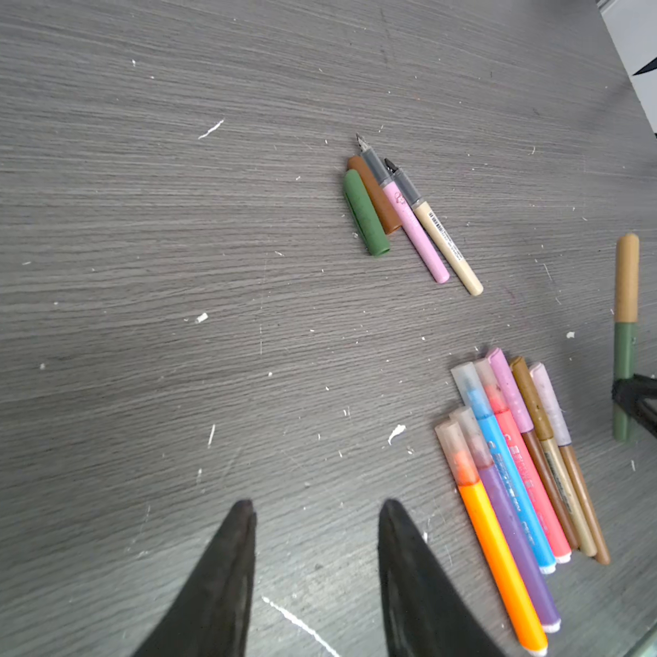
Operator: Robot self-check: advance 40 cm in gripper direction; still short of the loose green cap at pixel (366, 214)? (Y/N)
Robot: N.
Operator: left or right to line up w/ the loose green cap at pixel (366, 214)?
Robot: Right.
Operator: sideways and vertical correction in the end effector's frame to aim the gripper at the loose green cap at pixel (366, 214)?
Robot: 3.8 cm right / 3.2 cm up.
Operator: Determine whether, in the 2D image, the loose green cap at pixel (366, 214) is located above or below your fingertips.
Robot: Above.
